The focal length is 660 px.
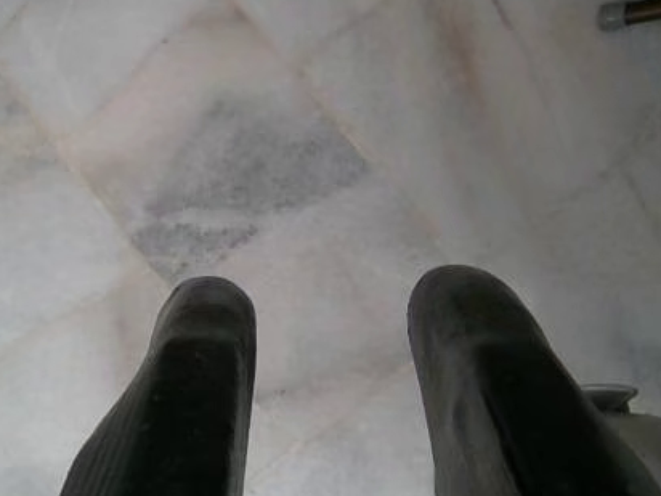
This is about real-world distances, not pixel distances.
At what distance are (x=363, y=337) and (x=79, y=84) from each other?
16.01 inches

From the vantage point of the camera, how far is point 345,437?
2.167 ft

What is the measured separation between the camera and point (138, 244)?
68.4 centimetres

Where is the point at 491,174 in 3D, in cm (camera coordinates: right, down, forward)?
(15.9, -7.2, 66.0)

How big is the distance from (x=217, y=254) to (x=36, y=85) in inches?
10.86

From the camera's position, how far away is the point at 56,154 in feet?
2.28

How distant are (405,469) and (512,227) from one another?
264 mm

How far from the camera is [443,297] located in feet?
0.31

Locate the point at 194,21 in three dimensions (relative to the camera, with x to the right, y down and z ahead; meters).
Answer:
(-0.143, -0.238, 0.687)

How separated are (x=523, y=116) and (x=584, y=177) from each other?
0.276 feet

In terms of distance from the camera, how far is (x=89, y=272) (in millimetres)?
688

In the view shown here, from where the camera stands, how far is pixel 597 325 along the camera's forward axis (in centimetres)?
64.7

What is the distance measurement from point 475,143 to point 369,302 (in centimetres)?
19.0

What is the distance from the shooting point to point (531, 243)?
0.65m

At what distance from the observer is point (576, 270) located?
25.62 inches

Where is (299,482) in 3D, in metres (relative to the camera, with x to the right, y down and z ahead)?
(-0.032, 0.241, 0.664)

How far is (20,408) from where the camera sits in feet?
2.27

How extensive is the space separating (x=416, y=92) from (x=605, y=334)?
0.988 ft
